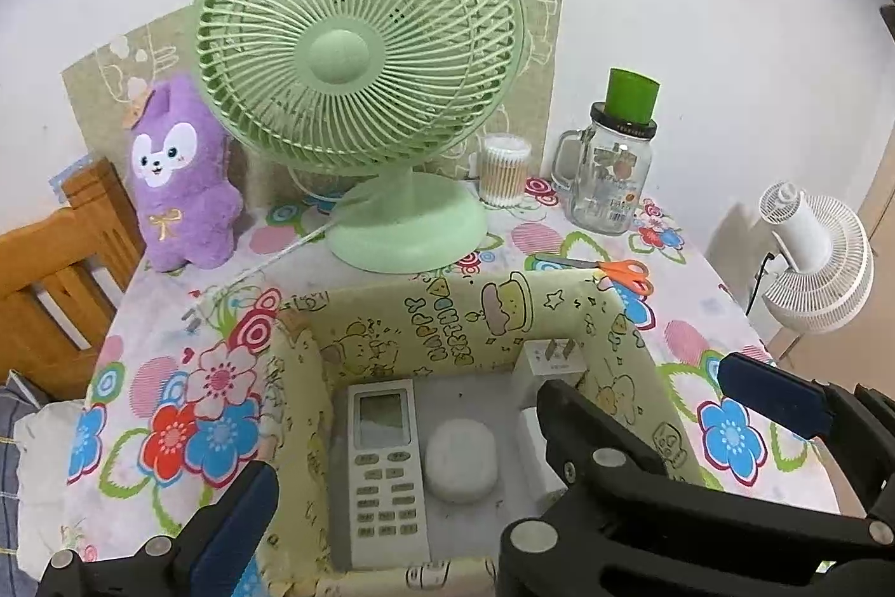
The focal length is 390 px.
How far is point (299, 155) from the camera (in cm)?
24.3
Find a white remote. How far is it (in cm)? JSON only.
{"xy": [386, 474], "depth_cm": 22.0}
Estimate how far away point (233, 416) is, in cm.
27.4
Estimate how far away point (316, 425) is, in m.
0.223
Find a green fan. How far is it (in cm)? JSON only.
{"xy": [358, 41], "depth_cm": 15.9}
